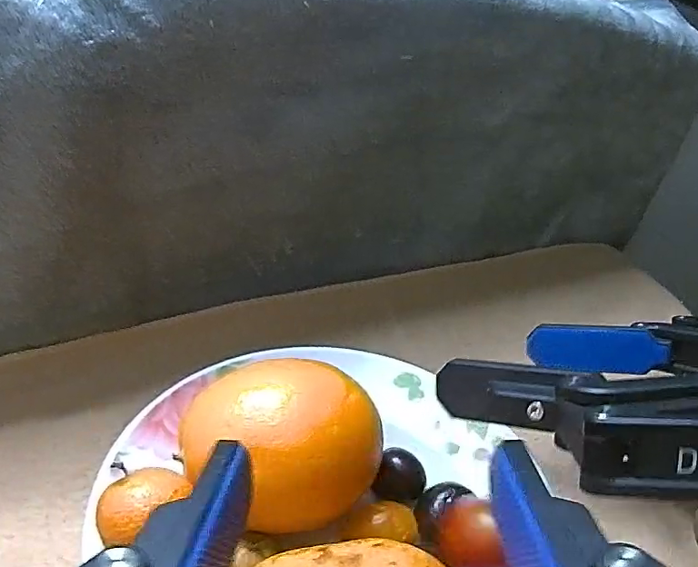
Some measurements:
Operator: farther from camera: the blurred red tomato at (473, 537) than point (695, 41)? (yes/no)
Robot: no
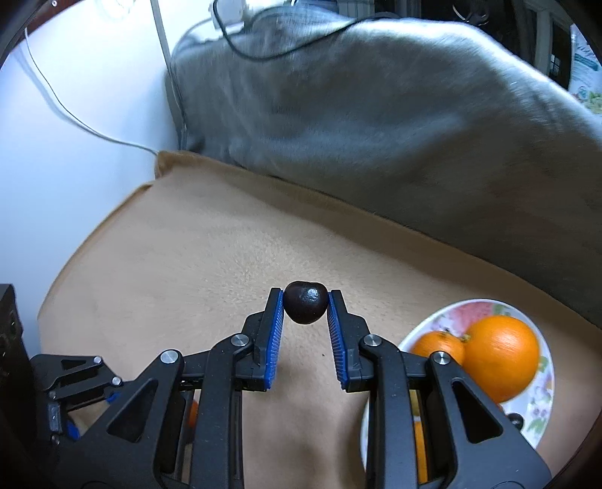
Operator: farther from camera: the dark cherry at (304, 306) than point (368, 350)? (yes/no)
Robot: yes
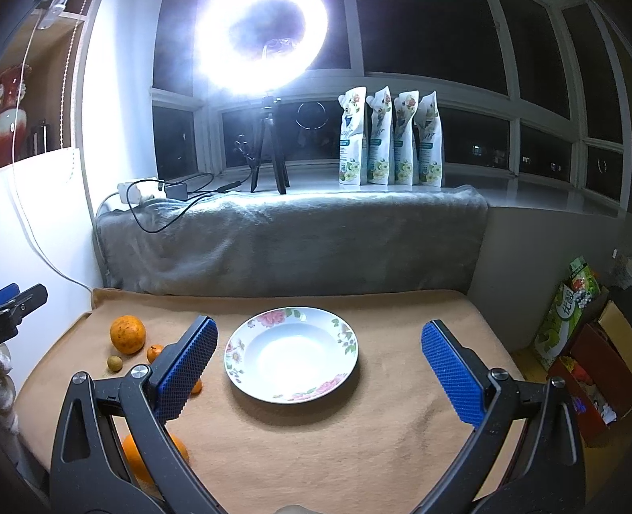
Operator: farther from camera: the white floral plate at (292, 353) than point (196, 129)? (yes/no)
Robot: no
